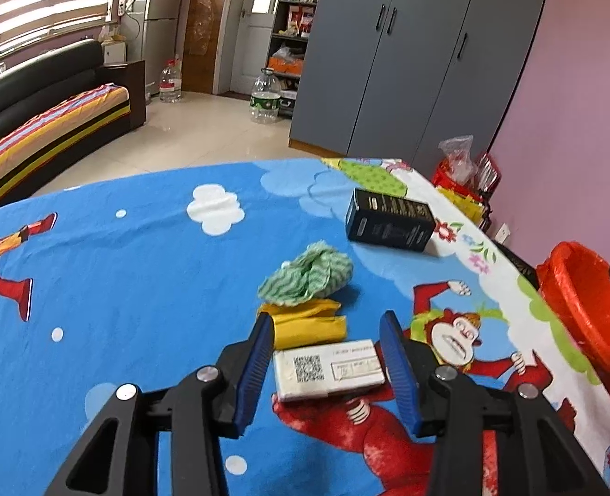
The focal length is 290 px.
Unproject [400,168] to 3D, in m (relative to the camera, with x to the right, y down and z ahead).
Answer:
(0.154, -0.131, 0.434)

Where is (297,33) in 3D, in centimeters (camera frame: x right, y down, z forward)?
(-9.8, -174.5, 184.1)

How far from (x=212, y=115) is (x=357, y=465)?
253.1 centimetres

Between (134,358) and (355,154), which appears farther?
(355,154)

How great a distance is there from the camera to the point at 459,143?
1.275 m

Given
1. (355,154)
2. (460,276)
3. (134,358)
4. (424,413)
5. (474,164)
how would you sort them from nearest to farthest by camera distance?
(424,413), (134,358), (460,276), (474,164), (355,154)

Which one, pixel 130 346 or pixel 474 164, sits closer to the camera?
pixel 130 346

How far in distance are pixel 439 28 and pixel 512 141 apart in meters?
0.714

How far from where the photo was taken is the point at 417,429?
6.1 cm

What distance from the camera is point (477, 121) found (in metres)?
1.287

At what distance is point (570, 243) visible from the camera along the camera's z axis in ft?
1.033

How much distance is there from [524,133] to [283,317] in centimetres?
140.3

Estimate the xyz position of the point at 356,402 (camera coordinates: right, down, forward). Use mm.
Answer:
(32, 101, 164)

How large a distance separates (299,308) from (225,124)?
2.187 metres

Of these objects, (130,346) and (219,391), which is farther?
(130,346)

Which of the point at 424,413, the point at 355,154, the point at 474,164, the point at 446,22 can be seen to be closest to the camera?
the point at 424,413

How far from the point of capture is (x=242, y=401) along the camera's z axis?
7.2 centimetres

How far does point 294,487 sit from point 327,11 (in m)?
1.801

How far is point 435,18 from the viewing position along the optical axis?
3.323 ft

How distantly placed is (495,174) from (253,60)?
8.592ft

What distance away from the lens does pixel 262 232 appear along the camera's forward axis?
10.66 inches

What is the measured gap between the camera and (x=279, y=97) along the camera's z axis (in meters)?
2.054

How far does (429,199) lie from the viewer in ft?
1.231
